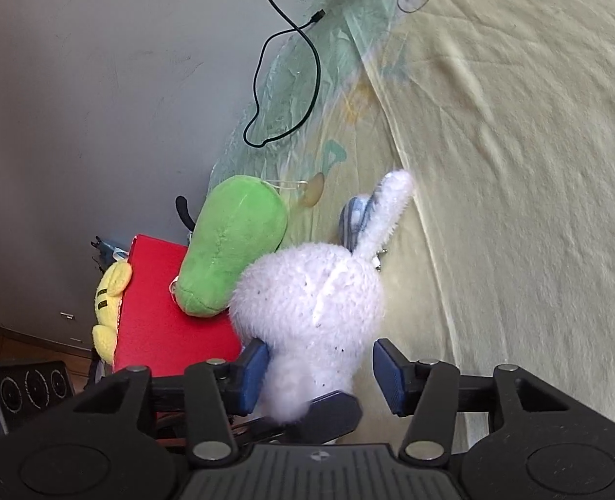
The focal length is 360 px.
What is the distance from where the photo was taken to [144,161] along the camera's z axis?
0.77 meters

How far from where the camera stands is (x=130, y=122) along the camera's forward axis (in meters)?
0.67

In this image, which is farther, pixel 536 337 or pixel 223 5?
pixel 223 5

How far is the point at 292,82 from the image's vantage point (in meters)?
0.43

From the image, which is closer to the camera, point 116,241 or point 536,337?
point 536,337

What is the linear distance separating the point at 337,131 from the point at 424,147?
11.2 cm

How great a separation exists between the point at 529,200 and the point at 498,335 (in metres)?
0.05

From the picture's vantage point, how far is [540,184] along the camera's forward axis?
114mm

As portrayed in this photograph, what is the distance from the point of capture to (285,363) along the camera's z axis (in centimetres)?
12.0

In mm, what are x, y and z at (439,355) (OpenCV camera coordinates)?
(56, 44, 142)

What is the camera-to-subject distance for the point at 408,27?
219mm

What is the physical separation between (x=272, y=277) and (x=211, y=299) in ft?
0.56

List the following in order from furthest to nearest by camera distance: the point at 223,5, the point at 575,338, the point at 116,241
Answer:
the point at 116,241, the point at 223,5, the point at 575,338

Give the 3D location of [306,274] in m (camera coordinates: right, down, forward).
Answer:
(0.000, 0.009, 0.136)

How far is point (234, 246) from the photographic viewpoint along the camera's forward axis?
0.29 m

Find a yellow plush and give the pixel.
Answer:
[112, 302]

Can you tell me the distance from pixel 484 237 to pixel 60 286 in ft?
5.57

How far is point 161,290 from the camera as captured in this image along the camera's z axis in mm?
318
